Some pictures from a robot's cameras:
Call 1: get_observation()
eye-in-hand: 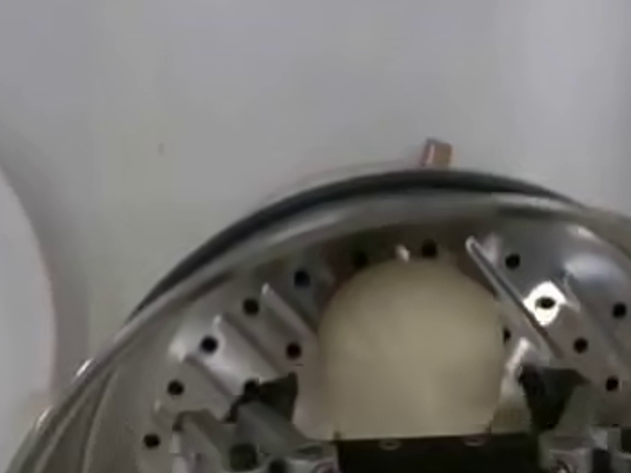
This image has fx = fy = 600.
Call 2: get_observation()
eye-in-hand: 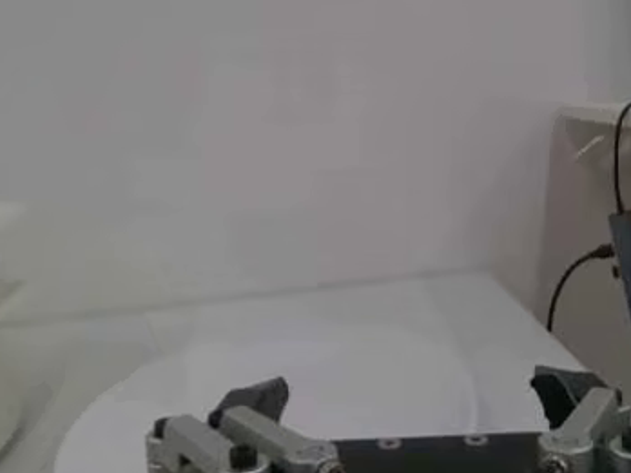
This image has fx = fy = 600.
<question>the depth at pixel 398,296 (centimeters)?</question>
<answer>73.6 cm</answer>
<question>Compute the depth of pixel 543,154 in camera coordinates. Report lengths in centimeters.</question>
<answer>76.1 cm</answer>
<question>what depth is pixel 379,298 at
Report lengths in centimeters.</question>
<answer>73.6 cm</answer>
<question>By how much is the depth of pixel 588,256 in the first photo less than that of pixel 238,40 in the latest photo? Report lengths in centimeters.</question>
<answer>46.7 cm</answer>
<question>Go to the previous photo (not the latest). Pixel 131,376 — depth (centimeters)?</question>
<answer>23.3 cm</answer>
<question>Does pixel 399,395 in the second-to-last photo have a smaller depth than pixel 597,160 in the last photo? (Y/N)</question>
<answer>Y</answer>
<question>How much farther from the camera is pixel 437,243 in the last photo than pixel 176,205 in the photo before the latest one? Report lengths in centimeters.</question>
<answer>40.5 cm</answer>
